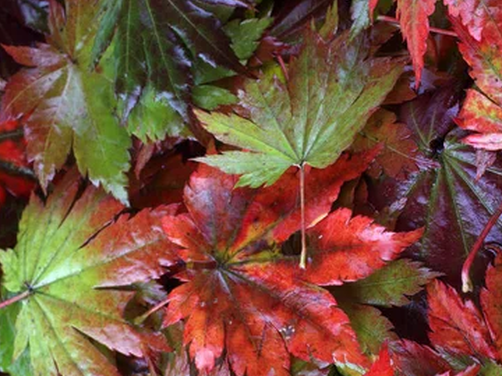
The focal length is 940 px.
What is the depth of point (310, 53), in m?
0.309
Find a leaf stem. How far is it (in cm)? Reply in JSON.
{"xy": [495, 220], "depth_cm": 30.4}
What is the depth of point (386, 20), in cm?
31.4
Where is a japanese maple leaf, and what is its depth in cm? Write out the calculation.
Location: (269, 279)
Opposite edges: (197, 365), (364, 156)
Span in pixels = sqrt((364 - 197)^2 + (365 - 156)^2) = 268 px
Actual span: about 8.9 cm
Depth = focal length * actual span / span in pixels = 940 * 8.9 / 268 = 31.2 cm
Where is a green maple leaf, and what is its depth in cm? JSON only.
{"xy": [75, 294], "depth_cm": 34.4}
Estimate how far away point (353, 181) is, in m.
0.323
